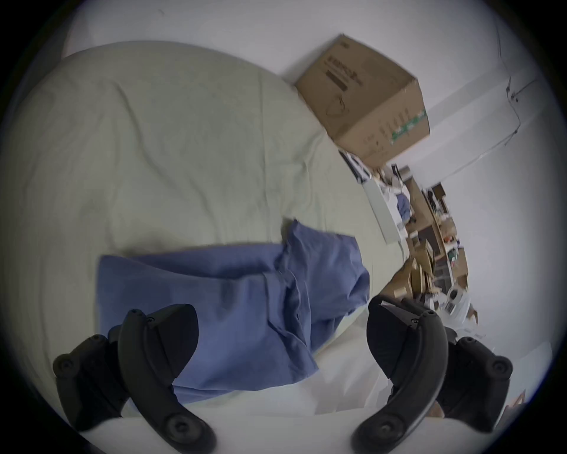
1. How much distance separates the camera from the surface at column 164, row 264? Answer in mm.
146 mm
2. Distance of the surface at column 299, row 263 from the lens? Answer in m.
0.243 m
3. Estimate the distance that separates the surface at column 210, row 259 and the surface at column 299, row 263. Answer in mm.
125 mm
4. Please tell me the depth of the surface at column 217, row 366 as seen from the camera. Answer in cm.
13.3 cm
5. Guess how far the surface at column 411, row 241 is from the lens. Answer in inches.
40.4 in
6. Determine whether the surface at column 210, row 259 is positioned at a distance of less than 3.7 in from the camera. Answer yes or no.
no
